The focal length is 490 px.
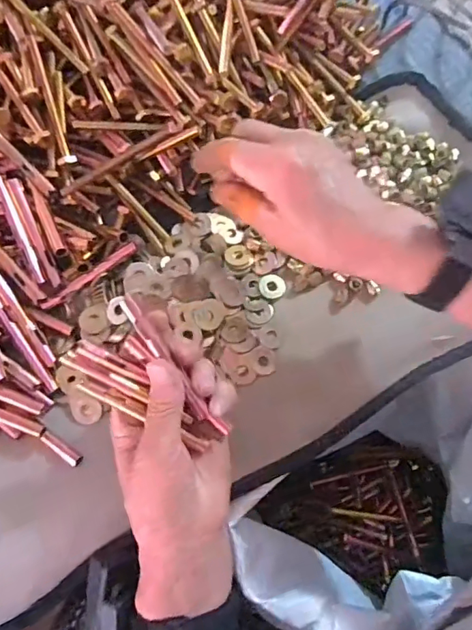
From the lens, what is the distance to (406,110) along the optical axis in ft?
1.46

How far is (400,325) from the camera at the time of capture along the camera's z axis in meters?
0.39

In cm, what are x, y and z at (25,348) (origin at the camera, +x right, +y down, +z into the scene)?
(-15.5, 2.5, 38.2)

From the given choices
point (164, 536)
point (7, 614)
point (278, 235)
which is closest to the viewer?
point (164, 536)

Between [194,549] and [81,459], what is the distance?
0.12m

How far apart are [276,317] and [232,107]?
17.7cm

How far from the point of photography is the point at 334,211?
28.4 cm

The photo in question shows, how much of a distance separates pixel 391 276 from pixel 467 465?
0.28 m

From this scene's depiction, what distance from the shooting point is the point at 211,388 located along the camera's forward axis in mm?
302

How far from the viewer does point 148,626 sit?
291 millimetres

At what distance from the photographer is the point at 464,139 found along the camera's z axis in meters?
0.42

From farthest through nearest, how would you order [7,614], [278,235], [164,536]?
[7,614] → [278,235] → [164,536]

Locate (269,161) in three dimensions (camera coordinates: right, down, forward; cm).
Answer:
(2.0, -8.7, 28.3)

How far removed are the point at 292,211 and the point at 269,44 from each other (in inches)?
8.17

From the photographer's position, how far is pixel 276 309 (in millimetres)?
396

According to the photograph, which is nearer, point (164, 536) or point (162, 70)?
point (164, 536)

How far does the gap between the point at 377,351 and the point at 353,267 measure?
0.400ft

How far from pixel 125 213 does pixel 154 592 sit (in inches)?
10.92

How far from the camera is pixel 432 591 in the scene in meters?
0.44

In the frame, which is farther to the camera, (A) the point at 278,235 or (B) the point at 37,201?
(B) the point at 37,201

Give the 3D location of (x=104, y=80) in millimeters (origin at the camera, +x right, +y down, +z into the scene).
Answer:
(-104, -189, 417)

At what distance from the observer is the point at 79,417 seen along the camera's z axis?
1.229 ft

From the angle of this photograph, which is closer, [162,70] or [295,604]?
[295,604]
